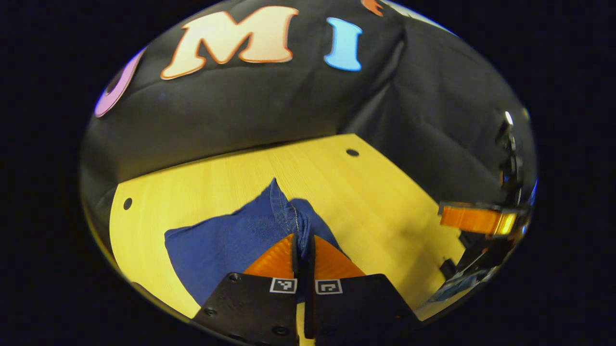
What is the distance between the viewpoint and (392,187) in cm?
44.8

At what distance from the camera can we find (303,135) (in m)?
0.516

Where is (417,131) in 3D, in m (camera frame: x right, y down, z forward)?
(0.503, -0.231, 0.543)

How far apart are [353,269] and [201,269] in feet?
0.799

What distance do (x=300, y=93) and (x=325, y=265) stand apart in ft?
1.491

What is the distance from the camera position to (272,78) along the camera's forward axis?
311 mm

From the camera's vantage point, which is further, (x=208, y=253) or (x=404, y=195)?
(x=404, y=195)

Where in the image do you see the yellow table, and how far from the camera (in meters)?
(375, 206), 0.375 meters

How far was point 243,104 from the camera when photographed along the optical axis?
329 millimetres

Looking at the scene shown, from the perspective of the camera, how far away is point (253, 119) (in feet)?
1.247

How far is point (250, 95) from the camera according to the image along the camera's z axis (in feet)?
1.047

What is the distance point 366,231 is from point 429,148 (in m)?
0.560

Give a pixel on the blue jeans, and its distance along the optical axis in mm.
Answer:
(231, 240), 214 mm

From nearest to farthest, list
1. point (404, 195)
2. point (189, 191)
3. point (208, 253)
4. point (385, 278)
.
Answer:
point (385, 278), point (208, 253), point (189, 191), point (404, 195)

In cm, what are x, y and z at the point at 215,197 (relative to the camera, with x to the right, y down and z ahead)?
(-21.8, 5.7, 31.6)

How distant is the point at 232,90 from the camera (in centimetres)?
28.2

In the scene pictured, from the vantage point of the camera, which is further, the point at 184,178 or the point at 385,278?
the point at 184,178

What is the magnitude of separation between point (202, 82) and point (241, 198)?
33.1 cm

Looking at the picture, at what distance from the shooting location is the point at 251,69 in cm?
26.5
